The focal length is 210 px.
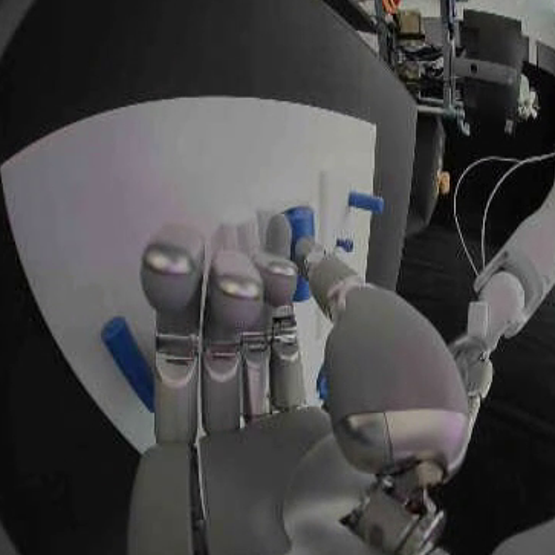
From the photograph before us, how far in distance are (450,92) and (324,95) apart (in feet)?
3.703

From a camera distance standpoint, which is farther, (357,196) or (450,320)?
(450,320)

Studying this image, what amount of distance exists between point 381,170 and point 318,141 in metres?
0.210

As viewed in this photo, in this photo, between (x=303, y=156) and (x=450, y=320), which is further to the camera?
(x=450, y=320)

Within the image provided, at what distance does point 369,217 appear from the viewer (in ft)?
1.032

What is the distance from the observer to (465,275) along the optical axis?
1382 millimetres

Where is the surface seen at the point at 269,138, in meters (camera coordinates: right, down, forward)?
(-0.007, -0.084, 0.142)

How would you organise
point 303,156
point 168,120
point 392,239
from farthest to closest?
point 392,239 > point 303,156 > point 168,120

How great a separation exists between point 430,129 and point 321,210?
4.310 feet

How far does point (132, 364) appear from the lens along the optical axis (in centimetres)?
8.9

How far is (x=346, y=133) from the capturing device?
0.213m

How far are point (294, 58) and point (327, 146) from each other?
7.9 cm

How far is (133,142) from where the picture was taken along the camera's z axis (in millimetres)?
83

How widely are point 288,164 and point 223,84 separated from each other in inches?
2.87

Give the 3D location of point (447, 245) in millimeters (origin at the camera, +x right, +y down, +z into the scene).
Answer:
(1929, -323, 1828)

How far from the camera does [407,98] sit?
37.0 centimetres

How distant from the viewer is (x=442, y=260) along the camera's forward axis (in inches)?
64.50

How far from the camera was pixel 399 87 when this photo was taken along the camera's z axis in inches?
12.65

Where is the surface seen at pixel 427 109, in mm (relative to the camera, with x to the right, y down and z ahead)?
(757, -728, 757)

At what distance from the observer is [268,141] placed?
0.466 ft

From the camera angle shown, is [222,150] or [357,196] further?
[357,196]

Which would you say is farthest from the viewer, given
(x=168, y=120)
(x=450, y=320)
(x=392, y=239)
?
(x=450, y=320)

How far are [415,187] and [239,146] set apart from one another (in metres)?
1.390
